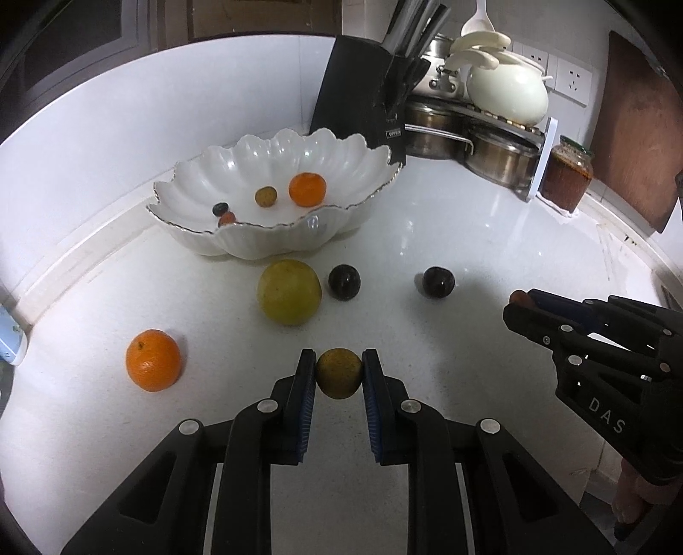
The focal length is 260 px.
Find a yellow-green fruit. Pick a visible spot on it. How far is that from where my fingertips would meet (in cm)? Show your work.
Where the fingertips would meet: pixel (338, 358), depth ≈ 13.1 cm
Yellow-green fruit: pixel (288, 291), depth ≈ 17.6 cm
Ahead = object depth − fingertip depth = 17.6 − 13.1 = 4.5 cm
Right of the fingertips ≈ -3.4 cm
Down from the fingertips ≈ -3.3 cm
Distance = √(ahead² + right² + down²) = √(4.5² + (-3.4)² + (-3.3)²) = 6.5 cm
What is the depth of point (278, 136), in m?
0.35
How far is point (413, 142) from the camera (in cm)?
44.2
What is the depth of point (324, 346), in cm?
18.7
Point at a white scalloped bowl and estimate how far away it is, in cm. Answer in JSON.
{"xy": [354, 170], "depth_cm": 32.5}
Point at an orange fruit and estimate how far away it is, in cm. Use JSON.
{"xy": [153, 355], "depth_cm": 14.1}
